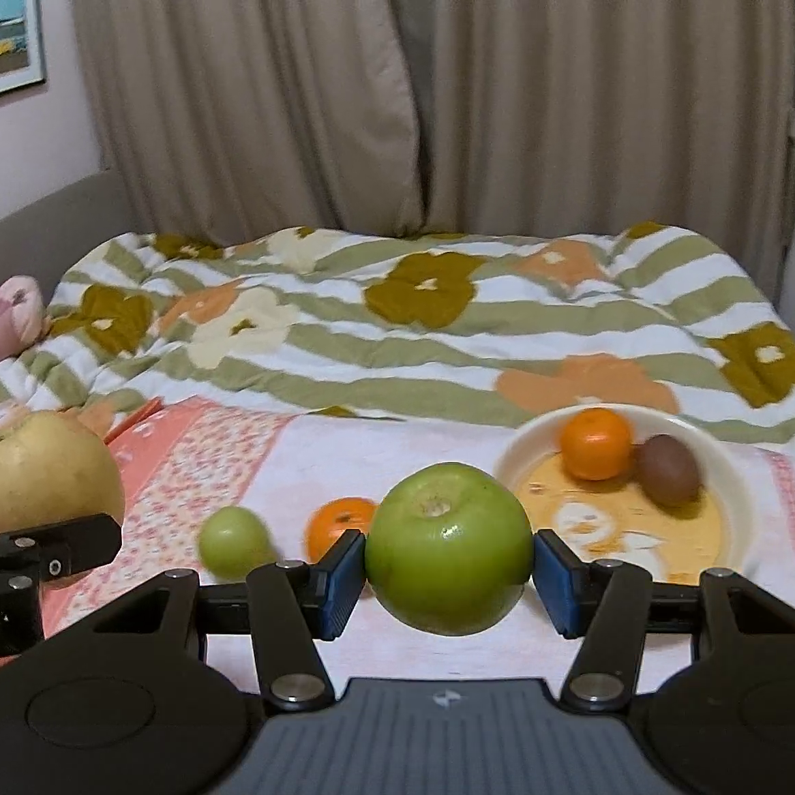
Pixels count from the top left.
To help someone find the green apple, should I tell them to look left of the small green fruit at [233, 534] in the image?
no
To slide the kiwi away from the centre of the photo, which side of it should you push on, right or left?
left
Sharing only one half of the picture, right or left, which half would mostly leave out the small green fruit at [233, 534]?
right
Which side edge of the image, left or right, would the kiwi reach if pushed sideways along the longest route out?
left
